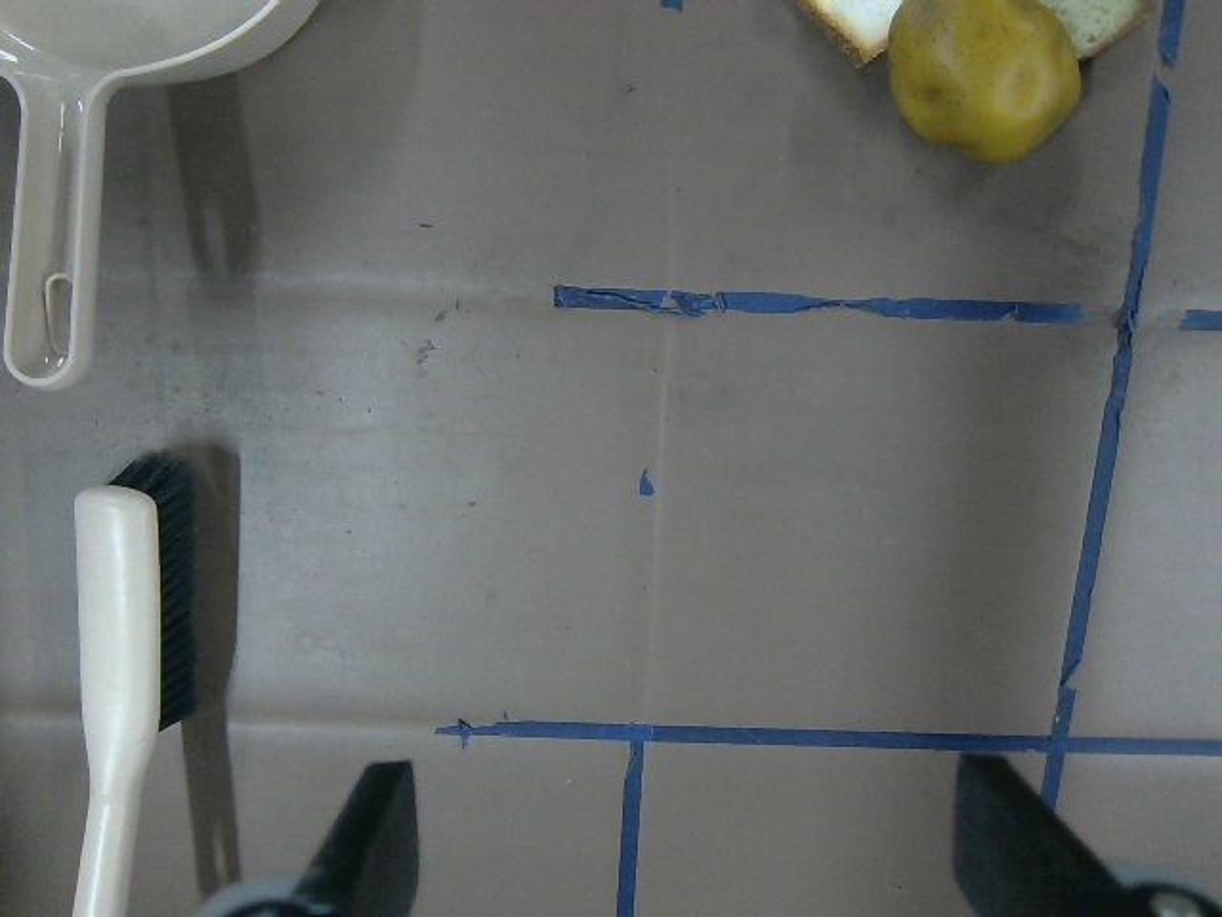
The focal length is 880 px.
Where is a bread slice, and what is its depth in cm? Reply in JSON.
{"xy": [1093, 33], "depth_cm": 40.3}
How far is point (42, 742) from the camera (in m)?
0.497
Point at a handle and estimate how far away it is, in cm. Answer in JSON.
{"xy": [52, 266], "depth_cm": 36.3}
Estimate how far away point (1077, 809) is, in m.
0.506
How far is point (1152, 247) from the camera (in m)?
0.439
